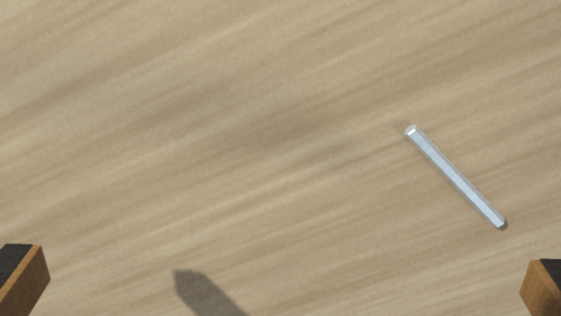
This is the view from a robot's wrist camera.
the point at <521, 68> range from camera: 117 millimetres
direct distance the point at <78, 132>–the point at <154, 55>: 31 millimetres
the point at <34, 22> observed depth: 113 millimetres
